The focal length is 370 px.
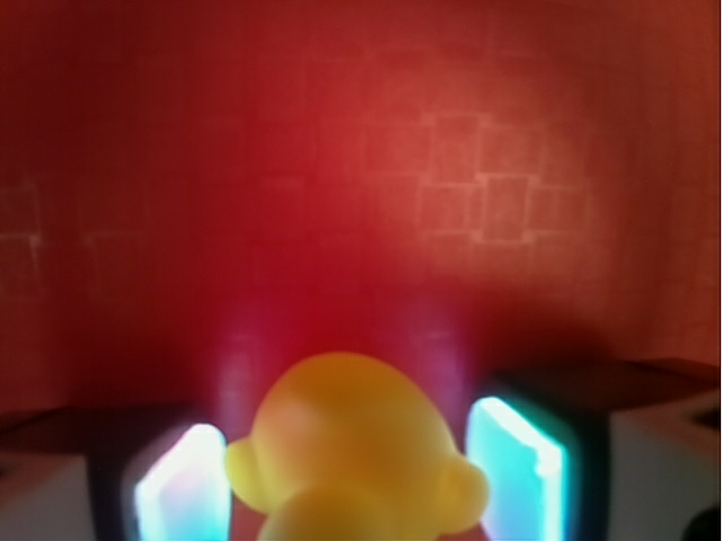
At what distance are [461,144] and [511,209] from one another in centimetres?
1.4

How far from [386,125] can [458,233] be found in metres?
0.022

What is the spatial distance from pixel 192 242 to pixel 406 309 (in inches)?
1.53

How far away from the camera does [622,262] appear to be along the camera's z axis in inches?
2.62

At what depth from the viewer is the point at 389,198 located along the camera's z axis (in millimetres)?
63

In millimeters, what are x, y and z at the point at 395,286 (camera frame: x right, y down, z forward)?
(9, 2, 66)

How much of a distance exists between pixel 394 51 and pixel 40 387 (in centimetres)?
8.8

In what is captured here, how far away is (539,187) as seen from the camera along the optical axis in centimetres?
6.3

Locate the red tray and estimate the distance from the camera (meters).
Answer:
(361, 169), 0.061 meters

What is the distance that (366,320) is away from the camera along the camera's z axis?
0.067m

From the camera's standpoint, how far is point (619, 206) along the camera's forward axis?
0.211 feet

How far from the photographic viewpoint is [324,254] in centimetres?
6.4

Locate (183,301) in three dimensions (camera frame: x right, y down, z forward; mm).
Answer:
(-28, 4, 65)

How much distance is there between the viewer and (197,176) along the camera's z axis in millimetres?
61

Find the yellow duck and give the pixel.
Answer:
(355, 445)

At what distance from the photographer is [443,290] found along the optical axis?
0.217 ft
